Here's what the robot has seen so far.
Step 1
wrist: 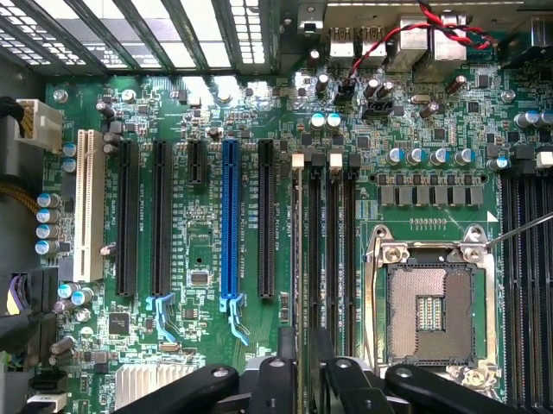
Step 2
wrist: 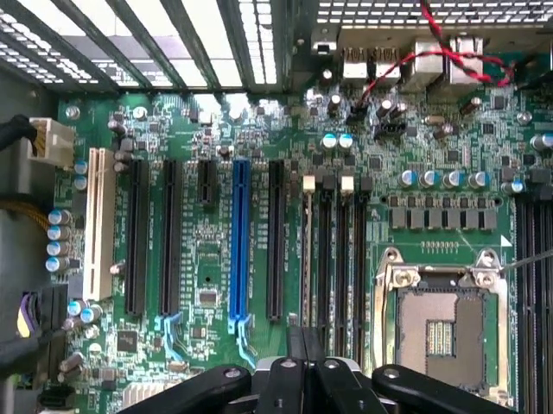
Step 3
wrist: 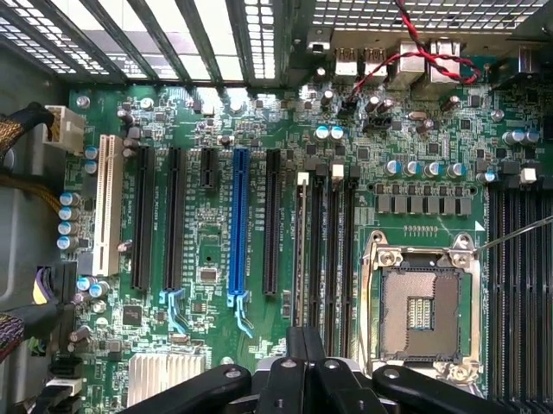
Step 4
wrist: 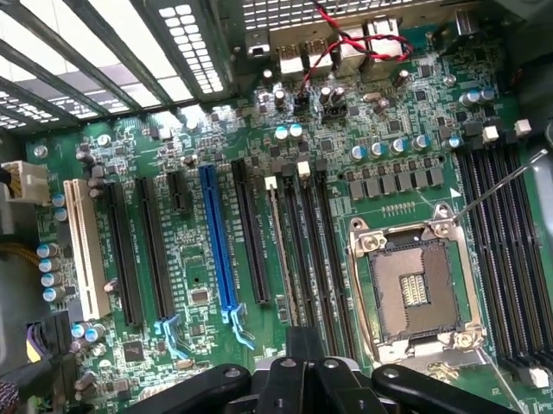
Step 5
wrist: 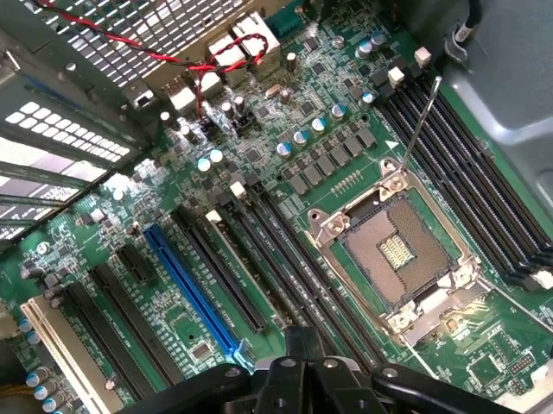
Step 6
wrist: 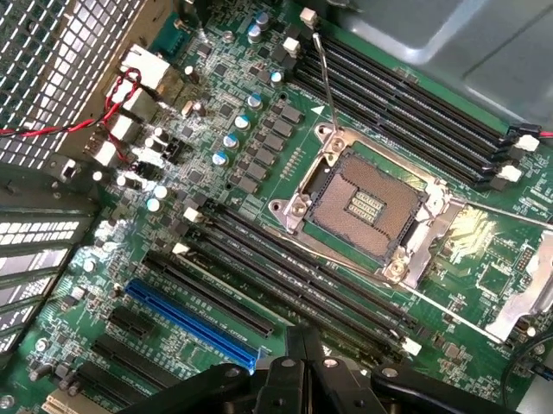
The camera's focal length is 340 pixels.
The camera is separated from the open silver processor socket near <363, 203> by 212 mm.
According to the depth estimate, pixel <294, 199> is 209 mm from the camera.
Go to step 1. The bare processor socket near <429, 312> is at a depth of 197 mm.
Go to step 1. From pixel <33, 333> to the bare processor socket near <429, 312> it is 206 mm.
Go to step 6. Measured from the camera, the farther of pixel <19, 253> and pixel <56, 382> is pixel <56, 382>.
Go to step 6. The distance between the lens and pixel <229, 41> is 216 mm.
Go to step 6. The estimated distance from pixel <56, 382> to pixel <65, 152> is 144 mm.
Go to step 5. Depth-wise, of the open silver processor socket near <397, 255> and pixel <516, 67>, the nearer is pixel <516, 67>.
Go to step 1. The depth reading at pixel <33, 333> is 156 mm.
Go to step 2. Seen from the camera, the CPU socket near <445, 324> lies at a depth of 194 mm.
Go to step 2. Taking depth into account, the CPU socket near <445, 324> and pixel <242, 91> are 182 mm apart.
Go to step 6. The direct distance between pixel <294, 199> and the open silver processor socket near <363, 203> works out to 43 mm.
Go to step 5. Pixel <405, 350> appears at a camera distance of 210 mm.
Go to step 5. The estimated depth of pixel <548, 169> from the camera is 192 mm.
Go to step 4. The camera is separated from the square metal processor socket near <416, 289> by 216 mm.
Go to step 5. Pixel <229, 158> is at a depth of 216 mm.
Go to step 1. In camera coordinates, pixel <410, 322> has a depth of 197 mm.
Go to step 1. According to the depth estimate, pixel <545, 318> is 196 mm from the camera.
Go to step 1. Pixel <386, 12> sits 176 mm from the camera.
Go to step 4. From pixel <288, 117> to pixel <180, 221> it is 97 mm.
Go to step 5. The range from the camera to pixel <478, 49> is 187 mm.
